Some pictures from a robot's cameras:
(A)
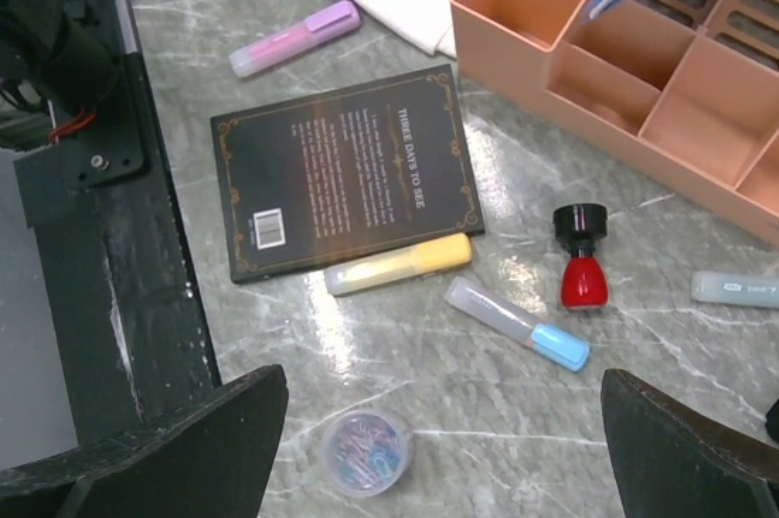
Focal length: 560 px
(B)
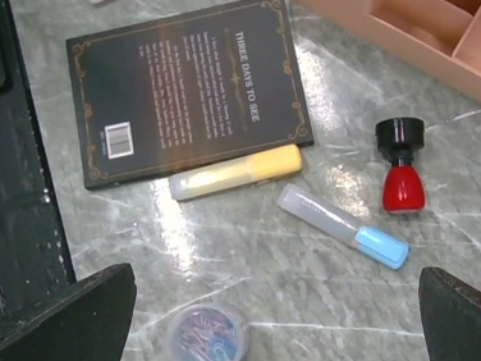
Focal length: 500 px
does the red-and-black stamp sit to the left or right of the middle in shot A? right
